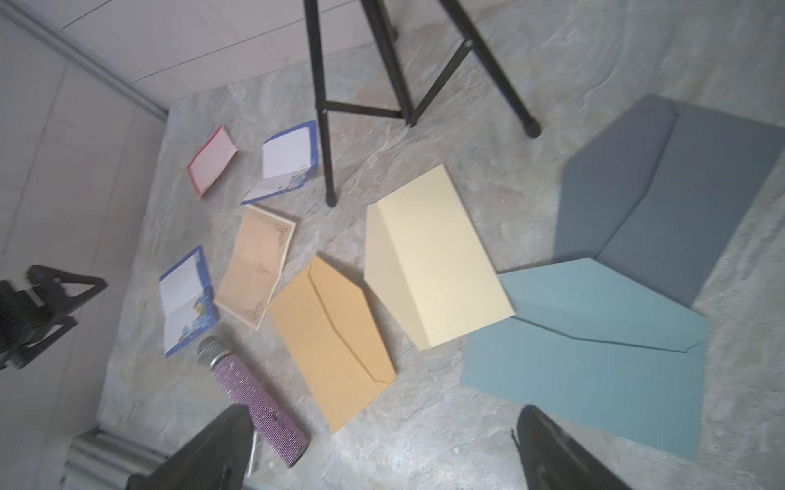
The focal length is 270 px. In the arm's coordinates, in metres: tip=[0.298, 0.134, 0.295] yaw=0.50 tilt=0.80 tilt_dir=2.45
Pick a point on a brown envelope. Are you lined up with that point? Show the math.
Brown envelope: pixel (320, 312)
Spot straight below the gripper: (459, 361)
Gap right in the picture ≈ -0.211 m
Gap up in the picture ≈ 0.065 m
Picture right, in the arm's axes = (cos(yaw), sin(yaw)) = (cos(0.50), sin(0.50)) = (0.878, 0.479)
Picture up, in the arm's axes = (-sin(yaw), cos(yaw)) = (-0.479, 0.878)
Move = gap right × picture right + gap up × picture up = -0.211 × (0.878, 0.479) + 0.065 × (-0.479, 0.878) = (-0.216, -0.044) m
Target = tip + move = (0.298, 0.134) + (-0.216, -0.044) = (0.082, 0.090) m
Length of the move = √((-0.216)² + (-0.044)²) = 0.220 m
Lined up (within 0.02 m)? 0.220 ≥ 0.02, so no
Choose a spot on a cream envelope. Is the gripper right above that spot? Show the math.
Cream envelope: pixel (431, 278)
Spot straight below the gripper: (459, 361)
Gap right in the picture ≈ -0.031 m
Gap up in the picture ≈ 0.104 m
Picture right, in the arm's axes = (cos(yaw), sin(yaw)) = (cos(0.50), sin(0.50)) = (0.878, 0.479)
Picture up, in the arm's axes = (-sin(yaw), cos(yaw)) = (-0.479, 0.878)
Move = gap right × picture right + gap up × picture up = -0.031 × (0.878, 0.479) + 0.104 × (-0.479, 0.878) = (-0.077, 0.076) m
Target = tip + move = (0.298, 0.134) + (-0.077, 0.076) = (0.221, 0.210) m
Length of the move = √((-0.077)² + 0.076²) = 0.108 m
Lined up (within 0.02 m)? 0.108 ≥ 0.02, so no
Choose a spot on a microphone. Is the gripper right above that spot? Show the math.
Microphone: pixel (274, 424)
Spot straight below the gripper: (459, 361)
Gap right in the picture ≈ -0.259 m
Gap up in the picture ≈ -0.084 m
Picture right, in the arm's axes = (cos(yaw), sin(yaw)) = (cos(0.50), sin(0.50)) = (0.878, 0.479)
Picture up, in the arm's axes = (-sin(yaw), cos(yaw)) = (-0.479, 0.878)
Move = gap right × picture right + gap up × picture up = -0.259 × (0.878, 0.479) + (-0.084) × (-0.479, 0.878) = (-0.187, -0.198) m
Target = tip + move = (0.298, 0.134) + (-0.187, -0.198) = (0.111, -0.064) m
Length of the move = √((-0.187)² + (-0.198)²) = 0.272 m
Lined up (within 0.02 m)? 0.272 ≥ 0.02, so no
